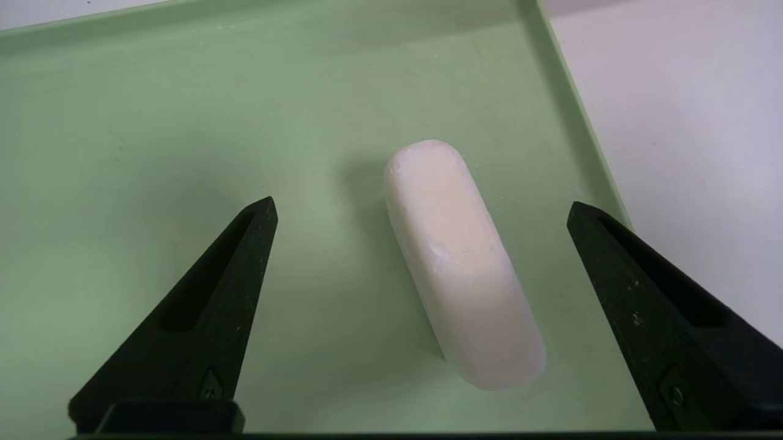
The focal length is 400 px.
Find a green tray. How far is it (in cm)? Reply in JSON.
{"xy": [191, 107], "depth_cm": 19.5}
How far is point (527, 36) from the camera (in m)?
0.215
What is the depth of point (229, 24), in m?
0.206
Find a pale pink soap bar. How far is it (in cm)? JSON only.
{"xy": [479, 315], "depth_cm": 12.4}
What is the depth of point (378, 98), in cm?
20.3
